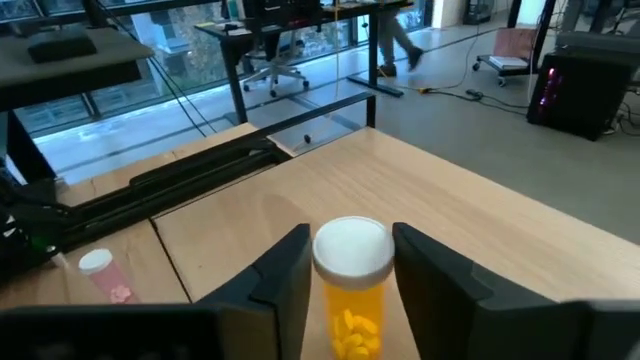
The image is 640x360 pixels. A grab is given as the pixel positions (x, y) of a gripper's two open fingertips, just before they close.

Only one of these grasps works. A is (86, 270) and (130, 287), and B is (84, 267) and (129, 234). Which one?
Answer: A

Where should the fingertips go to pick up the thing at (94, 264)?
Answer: [[75, 311], [131, 253]]

